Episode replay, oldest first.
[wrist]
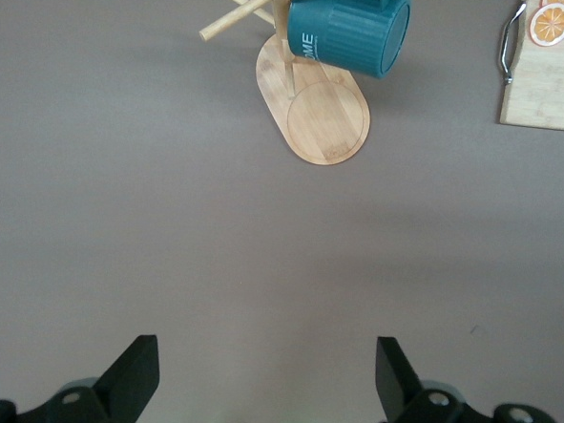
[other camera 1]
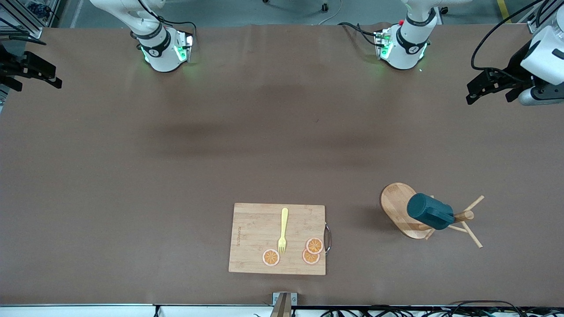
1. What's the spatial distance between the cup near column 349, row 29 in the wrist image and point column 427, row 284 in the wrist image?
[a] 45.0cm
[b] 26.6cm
a
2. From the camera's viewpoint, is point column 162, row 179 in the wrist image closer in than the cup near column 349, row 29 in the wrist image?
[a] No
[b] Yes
a
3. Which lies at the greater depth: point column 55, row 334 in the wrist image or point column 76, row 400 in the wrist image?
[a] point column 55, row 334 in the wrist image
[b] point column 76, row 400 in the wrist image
a
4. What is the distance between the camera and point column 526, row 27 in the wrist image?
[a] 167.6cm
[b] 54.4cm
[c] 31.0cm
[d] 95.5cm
b
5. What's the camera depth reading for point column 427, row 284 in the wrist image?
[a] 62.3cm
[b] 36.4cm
a
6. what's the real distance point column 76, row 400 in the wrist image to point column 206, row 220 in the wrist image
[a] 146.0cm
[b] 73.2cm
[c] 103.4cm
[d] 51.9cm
d
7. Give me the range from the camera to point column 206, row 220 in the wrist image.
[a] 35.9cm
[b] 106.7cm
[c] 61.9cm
c
